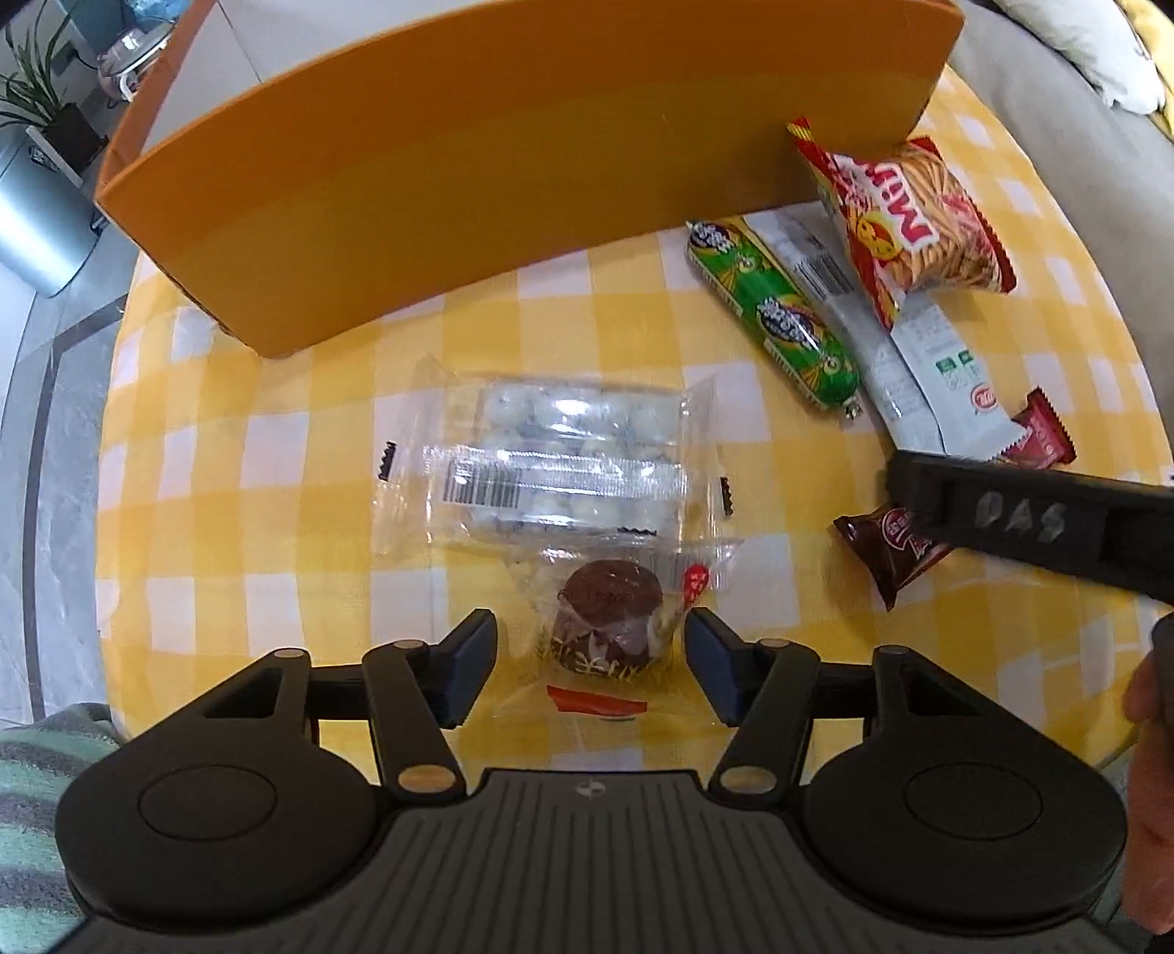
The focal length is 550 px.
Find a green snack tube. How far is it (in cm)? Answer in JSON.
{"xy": [727, 253], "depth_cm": 18.1}
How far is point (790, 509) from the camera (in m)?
0.178
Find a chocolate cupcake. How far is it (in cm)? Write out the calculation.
Location: (609, 601)
Edge pixels: (600, 674), (614, 559)
Size in the image = √((614 − 600)² + (674 − 559)²) = 116 px
Physical size ≈ 3.3 cm
Depth = focal length × physical size / size in the image = 550 × 3.3 / 116 = 15.6 cm
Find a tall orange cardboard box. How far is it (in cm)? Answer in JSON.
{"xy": [320, 166], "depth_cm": 12.0}
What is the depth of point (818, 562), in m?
0.173
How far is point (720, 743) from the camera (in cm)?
16.1
